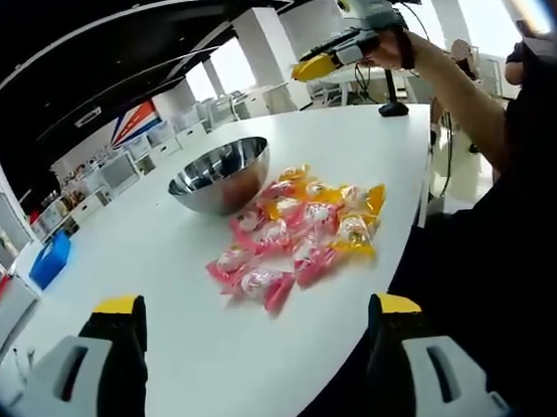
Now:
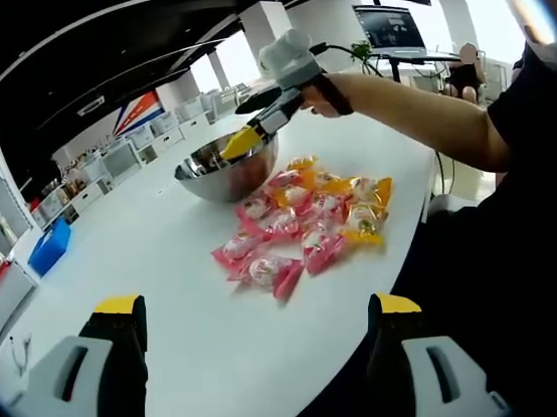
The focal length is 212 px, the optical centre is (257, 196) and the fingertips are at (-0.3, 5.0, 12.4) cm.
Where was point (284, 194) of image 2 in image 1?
[275, 206]
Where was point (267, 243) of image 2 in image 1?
[258, 256]
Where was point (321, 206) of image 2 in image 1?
[312, 217]
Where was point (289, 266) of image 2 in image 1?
[280, 279]
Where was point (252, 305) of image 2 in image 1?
[246, 318]
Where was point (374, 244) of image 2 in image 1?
[364, 255]
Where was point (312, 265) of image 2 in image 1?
[302, 278]
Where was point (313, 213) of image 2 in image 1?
[304, 225]
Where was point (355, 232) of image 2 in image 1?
[345, 243]
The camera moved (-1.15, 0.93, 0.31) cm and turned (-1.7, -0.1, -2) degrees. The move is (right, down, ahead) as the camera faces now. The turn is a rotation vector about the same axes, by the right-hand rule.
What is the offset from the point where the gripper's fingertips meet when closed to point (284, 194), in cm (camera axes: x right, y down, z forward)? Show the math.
In image 1: (275, 206)
Lens distortion: small
With the camera's turn undone = (275, 206) rotated by (1.7, 0.1, 2) degrees = (275, 200)
Disparity in x = 275 - 284 = -9 px, too small to triangulate
Estimated depth ≈ 31.4 cm
Right of the camera = (x - centre x) × depth / focal length = (284 - 257) × 31.4 / 212 = 4.0 cm
Down from the camera = (y - centre y) × depth / focal length = (194 - 196) × 31.4 / 212 = -0.3 cm
Offset = (right, down, depth) - fingertips = (4.0, -0.3, 31.4) - (-0.3, 5.0, 12.4) = (4.3, -5.3, 19.0) cm
Between the fingers? no
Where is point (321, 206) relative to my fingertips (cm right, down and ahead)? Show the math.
In image 1: (312, 217)
Lens distortion: small
With the camera's turn undone = (312, 217) rotated by (1.7, 0.1, 2) degrees = (312, 213)
Disparity in x = 312 - 321 = -9 px, too small to triangulate
Estimated depth ≈ 26.4 cm
Right of the camera = (x - centre x) × depth / focal length = (321 - 257) × 26.4 / 212 = 8.0 cm
Down from the camera = (y - centre y) × depth / focal length = (206 - 196) × 26.4 / 212 = 1.2 cm
Offset = (right, down, depth) - fingertips = (8.0, 1.2, 26.4) - (-0.3, 5.0, 12.4) = (8.3, -3.8, 14.0) cm
Between the fingers? no
